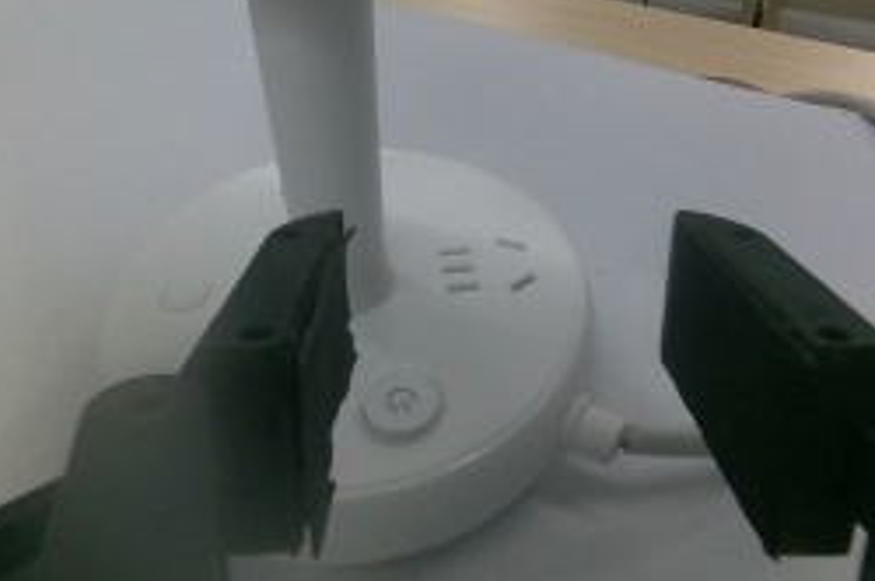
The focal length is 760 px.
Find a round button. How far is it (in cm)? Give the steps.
Position in the image: (400, 393)
Edges: (362, 406), (439, 406)
Size in the image = 439 − 362 = 77 px
True size ≈ 1.5 cm
Depth = focal length × true size / size in the image = 760 × 1.5 / 77 = 14.8 cm
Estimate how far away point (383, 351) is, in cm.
16.3
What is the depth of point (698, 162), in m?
0.266
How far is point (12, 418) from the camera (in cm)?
18.8
